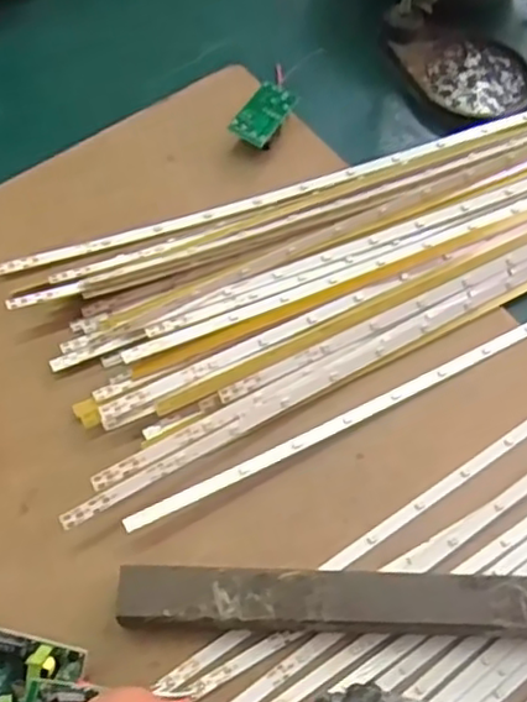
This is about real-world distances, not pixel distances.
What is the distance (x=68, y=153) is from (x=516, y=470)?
0.259 meters

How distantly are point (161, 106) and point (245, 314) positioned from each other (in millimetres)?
135

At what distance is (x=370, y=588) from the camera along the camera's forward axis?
0.885 ft

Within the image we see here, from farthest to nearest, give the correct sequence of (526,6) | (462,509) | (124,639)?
(526,6), (462,509), (124,639)

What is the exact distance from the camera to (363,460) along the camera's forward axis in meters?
0.316

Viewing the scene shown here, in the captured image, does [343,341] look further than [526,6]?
No

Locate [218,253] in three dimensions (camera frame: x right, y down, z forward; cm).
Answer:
(-2.0, -4.3, 35.0)

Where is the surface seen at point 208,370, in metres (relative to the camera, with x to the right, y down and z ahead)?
(-0.023, 0.009, 0.319)

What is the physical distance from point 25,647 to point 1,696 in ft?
0.058

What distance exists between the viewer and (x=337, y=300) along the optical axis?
34.5 centimetres

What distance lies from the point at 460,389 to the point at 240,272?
0.111m

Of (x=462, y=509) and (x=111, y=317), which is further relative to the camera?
(x=111, y=317)

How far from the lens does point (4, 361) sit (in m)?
0.328

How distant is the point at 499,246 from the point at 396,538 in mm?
151

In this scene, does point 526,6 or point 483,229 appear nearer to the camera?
point 483,229

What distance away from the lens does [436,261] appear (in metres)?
0.357

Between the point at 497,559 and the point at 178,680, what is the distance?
13.4 cm

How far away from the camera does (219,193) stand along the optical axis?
1.255 ft

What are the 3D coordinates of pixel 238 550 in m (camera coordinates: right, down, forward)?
(-0.010, 0.077, 0.285)

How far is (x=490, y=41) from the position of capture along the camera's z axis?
0.441m

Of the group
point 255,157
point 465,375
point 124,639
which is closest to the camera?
point 124,639

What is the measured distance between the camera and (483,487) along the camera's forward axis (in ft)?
1.011

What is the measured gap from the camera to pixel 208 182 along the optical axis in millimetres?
385
